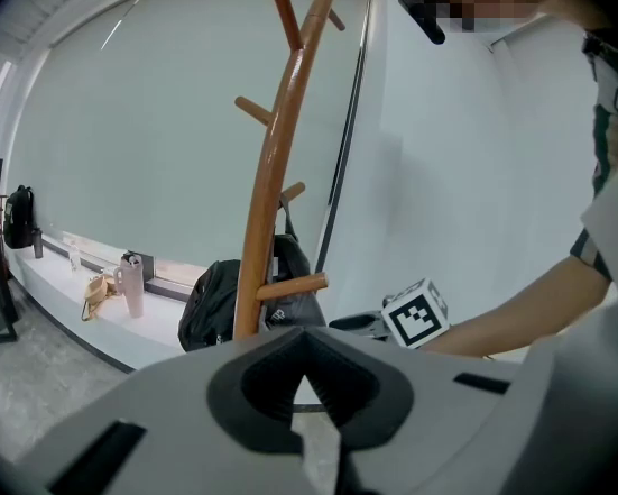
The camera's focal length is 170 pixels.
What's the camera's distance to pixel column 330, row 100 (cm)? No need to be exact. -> 59
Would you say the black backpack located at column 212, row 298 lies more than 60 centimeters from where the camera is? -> Nope.
